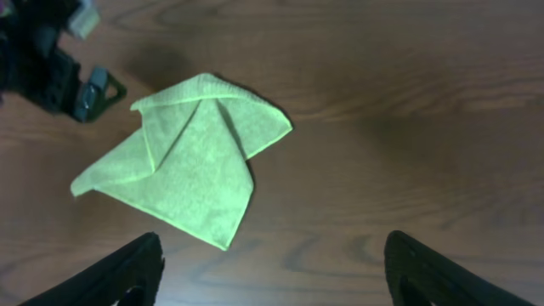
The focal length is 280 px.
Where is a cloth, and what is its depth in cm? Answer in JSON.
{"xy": [174, 171], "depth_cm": 43.9}
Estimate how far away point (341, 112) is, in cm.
45.4
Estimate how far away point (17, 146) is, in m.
0.473
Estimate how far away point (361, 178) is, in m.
0.421
